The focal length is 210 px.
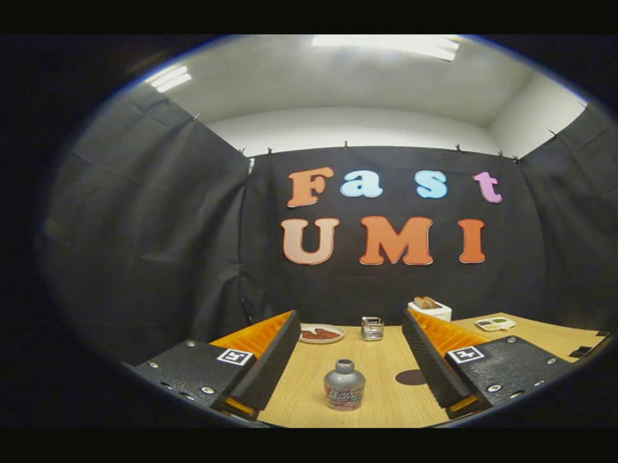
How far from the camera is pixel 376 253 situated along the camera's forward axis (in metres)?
1.058

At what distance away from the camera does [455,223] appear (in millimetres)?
939

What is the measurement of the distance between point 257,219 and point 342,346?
3.258 ft

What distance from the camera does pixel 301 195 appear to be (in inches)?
51.01

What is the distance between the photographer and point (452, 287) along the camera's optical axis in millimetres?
866

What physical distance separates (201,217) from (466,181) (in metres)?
1.557

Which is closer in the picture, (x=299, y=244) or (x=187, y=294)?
(x=187, y=294)

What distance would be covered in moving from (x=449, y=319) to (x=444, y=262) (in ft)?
1.518

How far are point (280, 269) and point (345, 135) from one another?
156.7 centimetres

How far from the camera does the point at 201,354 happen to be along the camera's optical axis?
0.072 meters

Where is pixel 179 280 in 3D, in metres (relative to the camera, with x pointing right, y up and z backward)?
(-0.680, -0.270, -0.916)

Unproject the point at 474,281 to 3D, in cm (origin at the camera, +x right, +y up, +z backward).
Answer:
(85.7, -29.9, -82.4)

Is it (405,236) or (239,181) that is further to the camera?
(239,181)

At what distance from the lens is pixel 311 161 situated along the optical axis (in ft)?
4.419

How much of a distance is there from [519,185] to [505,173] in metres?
0.142

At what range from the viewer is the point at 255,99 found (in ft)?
6.405

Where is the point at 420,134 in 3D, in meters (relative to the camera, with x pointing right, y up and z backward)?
(1.076, 1.173, -1.718)

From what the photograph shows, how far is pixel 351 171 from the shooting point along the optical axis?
1229 mm

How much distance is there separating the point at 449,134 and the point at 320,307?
2.269 metres

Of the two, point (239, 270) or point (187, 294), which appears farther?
point (239, 270)

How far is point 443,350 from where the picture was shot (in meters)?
0.072
